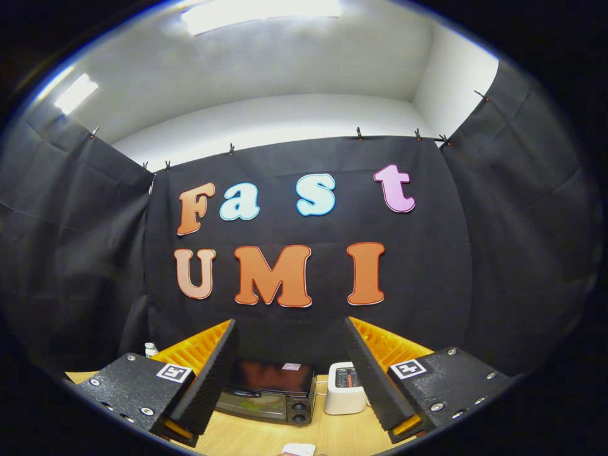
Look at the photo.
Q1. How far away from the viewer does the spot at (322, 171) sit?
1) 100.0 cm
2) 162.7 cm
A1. 1

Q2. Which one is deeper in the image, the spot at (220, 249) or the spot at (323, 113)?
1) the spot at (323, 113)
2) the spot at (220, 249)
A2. 1

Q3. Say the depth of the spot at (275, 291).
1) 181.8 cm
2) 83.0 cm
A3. 2

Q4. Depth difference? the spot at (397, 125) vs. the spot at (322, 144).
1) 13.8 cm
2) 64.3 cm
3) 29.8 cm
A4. 2

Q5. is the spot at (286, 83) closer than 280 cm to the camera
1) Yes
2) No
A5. 1

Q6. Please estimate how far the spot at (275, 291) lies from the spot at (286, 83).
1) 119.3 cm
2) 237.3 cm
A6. 2

